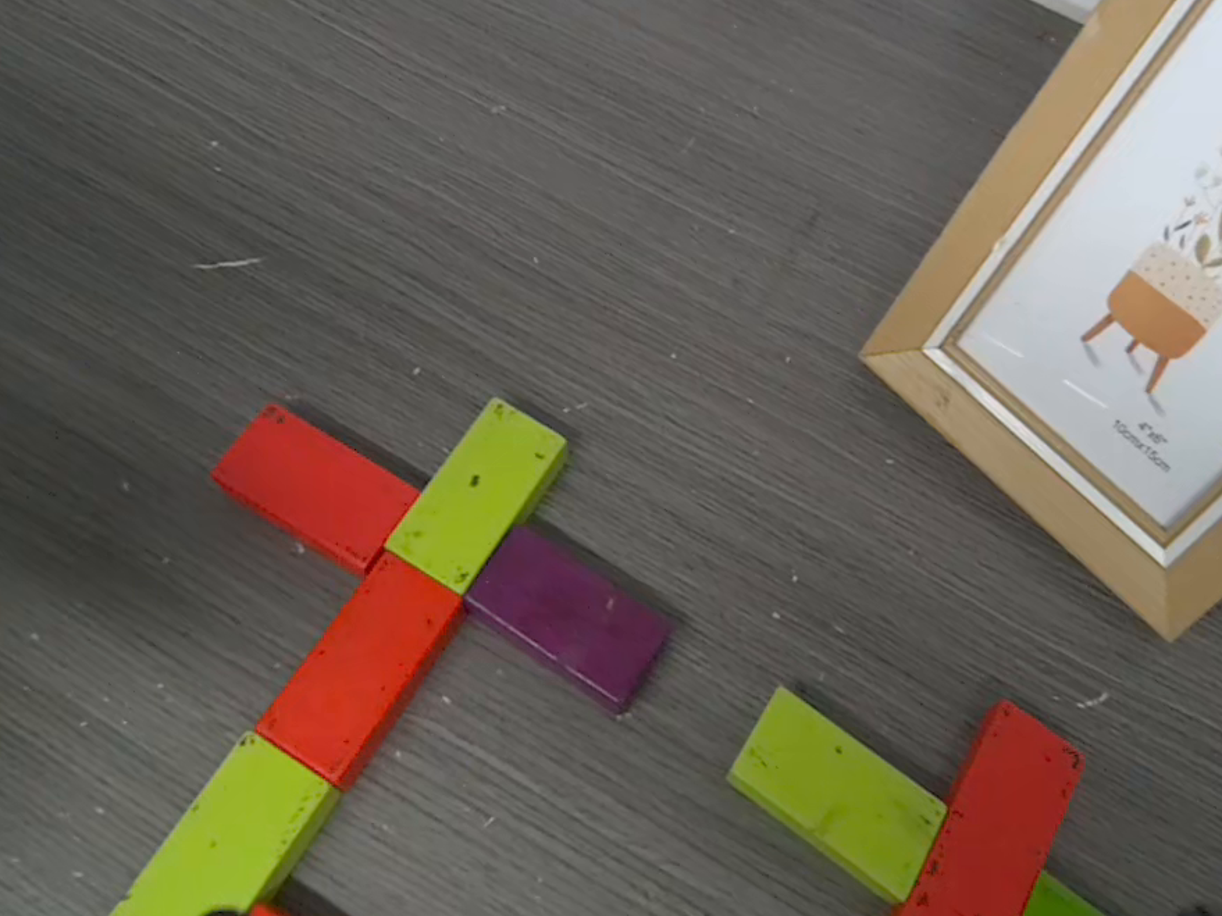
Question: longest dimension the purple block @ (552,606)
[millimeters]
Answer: 59mm

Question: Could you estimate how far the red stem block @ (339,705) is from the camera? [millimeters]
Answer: 269mm

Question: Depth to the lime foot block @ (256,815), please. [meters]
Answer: 0.255m

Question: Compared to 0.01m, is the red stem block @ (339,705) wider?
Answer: yes

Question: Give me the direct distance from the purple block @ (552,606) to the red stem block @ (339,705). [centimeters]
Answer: 6.5cm

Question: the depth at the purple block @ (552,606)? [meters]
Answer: 0.289m

